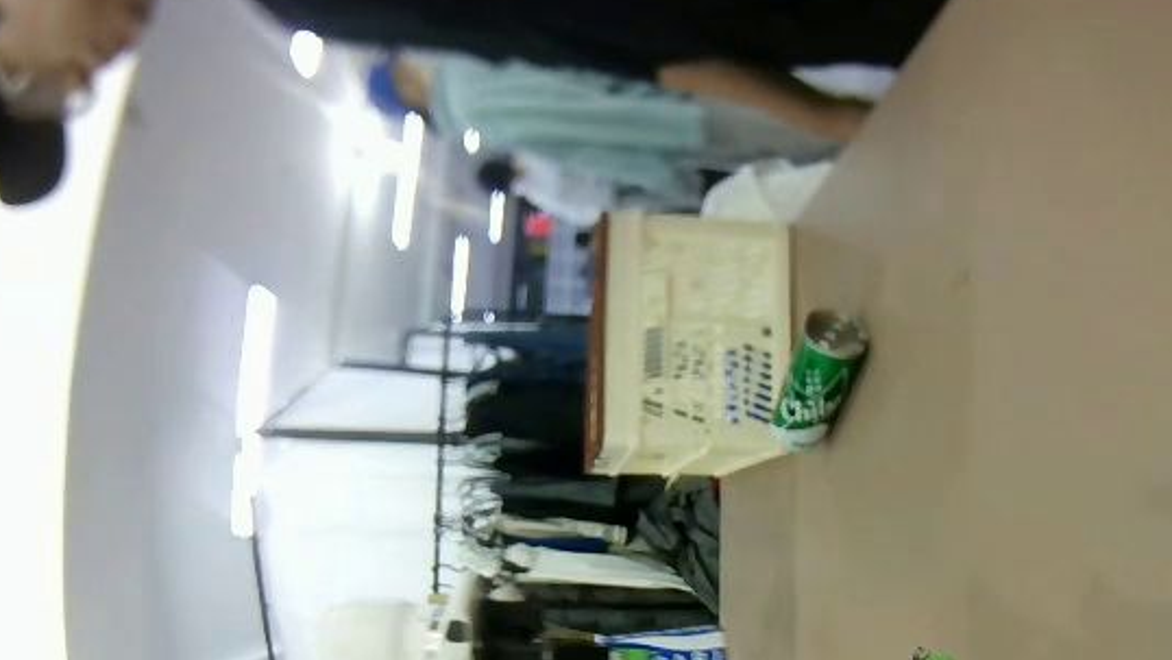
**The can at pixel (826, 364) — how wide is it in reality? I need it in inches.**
About 2.0 in.

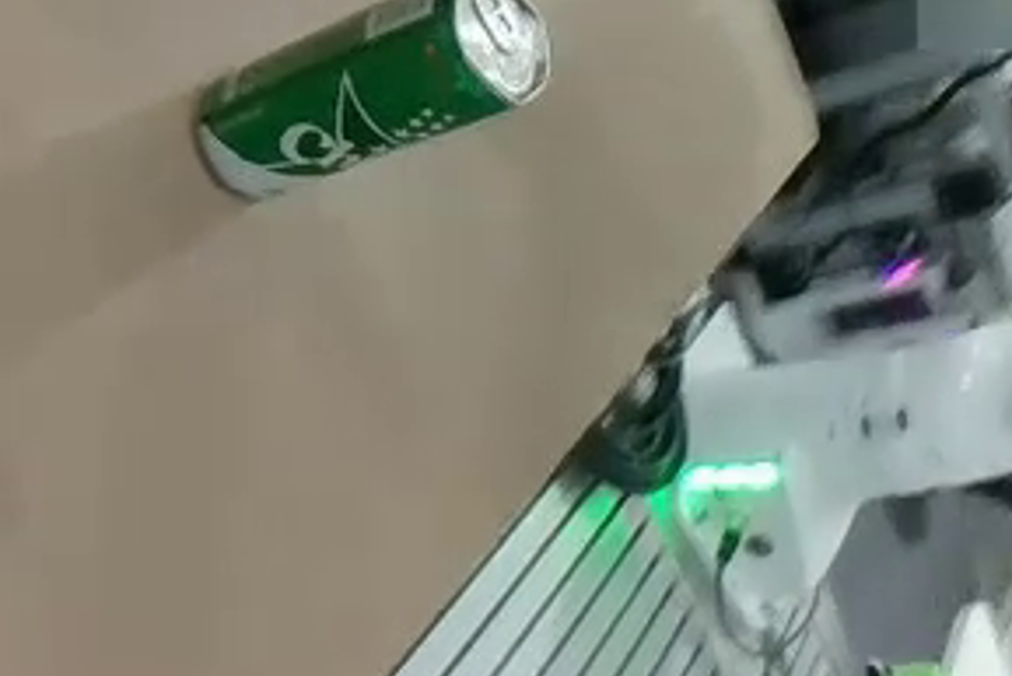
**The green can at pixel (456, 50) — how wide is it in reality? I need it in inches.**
About 1.8 in.

